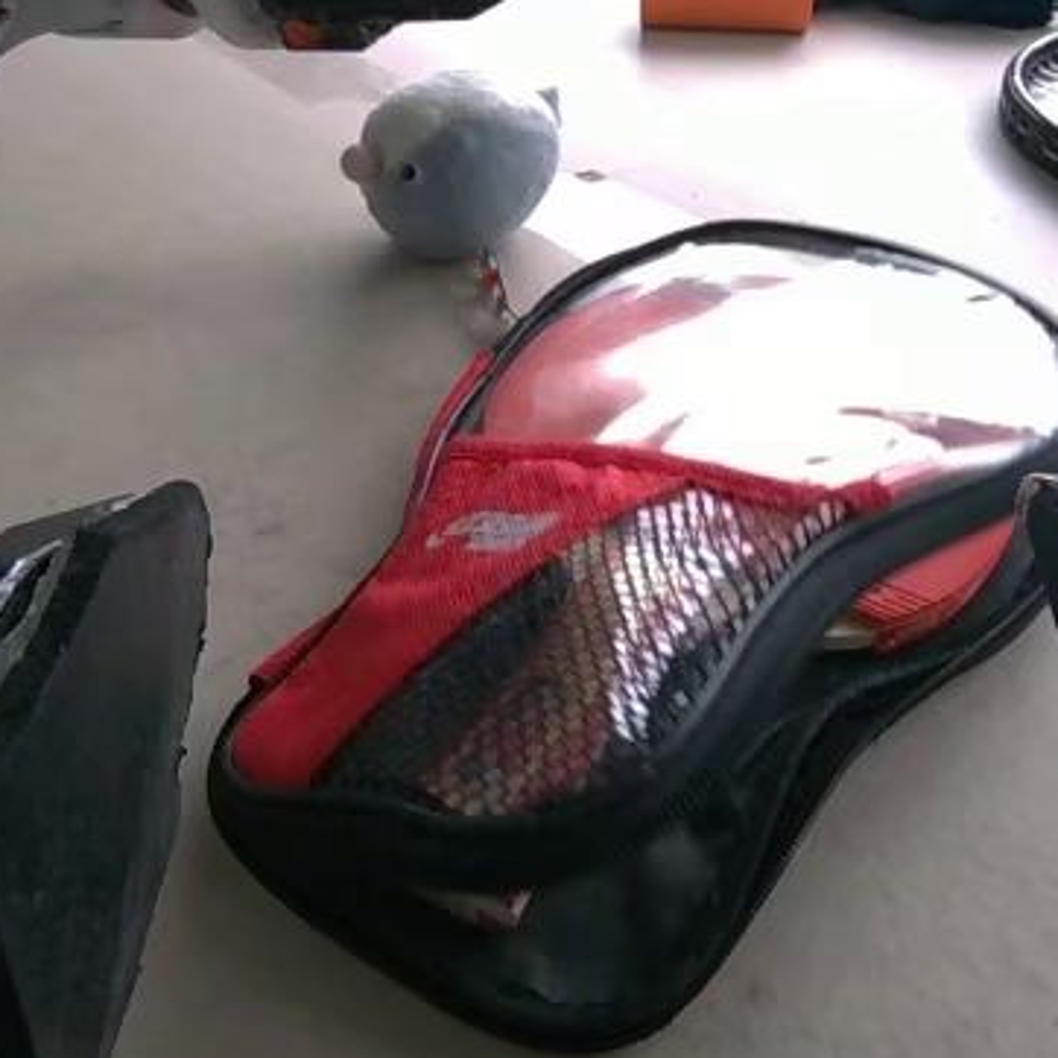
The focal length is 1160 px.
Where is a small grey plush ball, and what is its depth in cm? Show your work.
Position in the image: (457, 165)
Edge pixels: (340, 161), (556, 171)
Apparent size = √((556 − 340)² + (171 − 161)²) = 216 px
Physical size ≈ 7.5 cm
Distance = focal length × physical size / apparent size = 1160 × 7.5 / 216 = 40.3 cm
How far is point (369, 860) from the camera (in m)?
0.194
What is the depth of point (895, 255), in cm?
33.8
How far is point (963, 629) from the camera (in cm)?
24.3
